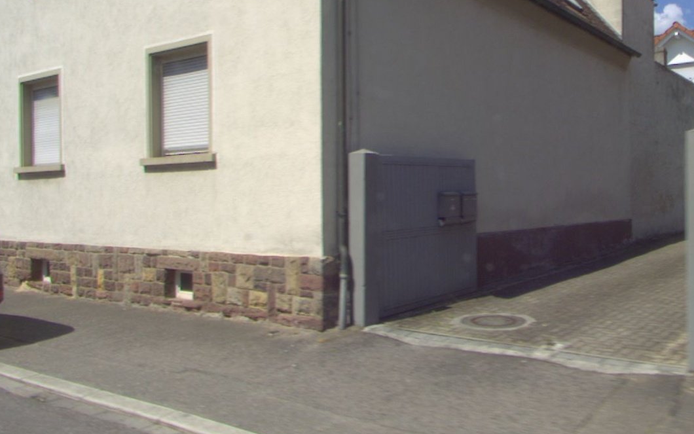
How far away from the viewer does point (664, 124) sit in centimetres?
1676

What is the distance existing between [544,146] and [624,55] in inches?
179

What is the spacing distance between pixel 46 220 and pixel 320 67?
620 centimetres

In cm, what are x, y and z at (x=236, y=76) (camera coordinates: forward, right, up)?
(795, -129, 162)

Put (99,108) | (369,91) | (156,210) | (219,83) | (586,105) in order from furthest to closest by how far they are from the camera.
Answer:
(586,105), (99,108), (156,210), (219,83), (369,91)

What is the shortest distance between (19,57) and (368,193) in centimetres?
757

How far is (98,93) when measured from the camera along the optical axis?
9960mm

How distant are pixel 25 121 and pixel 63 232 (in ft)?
7.12

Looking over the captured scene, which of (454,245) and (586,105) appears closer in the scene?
(454,245)

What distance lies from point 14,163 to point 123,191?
3.29 metres

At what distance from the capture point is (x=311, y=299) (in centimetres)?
712

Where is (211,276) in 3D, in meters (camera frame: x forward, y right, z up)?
(8.27, -1.63, -0.70)

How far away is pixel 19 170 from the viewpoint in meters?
11.5

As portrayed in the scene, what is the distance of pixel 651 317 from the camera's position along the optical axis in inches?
274

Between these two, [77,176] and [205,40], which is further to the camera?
[77,176]

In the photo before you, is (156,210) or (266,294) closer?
(266,294)

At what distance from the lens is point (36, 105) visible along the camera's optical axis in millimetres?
11632

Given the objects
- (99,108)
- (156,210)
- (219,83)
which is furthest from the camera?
(99,108)

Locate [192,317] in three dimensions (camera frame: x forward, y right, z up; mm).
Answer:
(8436, -1877, -1197)

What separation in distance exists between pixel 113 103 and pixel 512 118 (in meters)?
5.96

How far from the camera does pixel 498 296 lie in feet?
28.5

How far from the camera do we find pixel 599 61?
42.6 feet

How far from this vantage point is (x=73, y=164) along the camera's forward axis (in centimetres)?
1048
